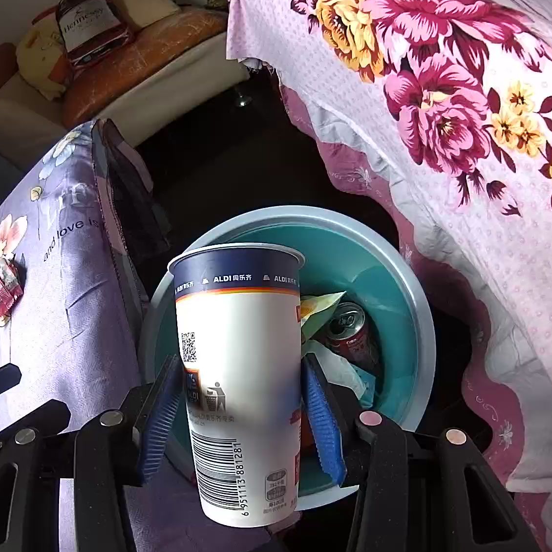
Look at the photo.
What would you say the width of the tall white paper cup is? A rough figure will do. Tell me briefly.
Close to 43 millimeters.

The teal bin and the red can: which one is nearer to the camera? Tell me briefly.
The teal bin is closer.

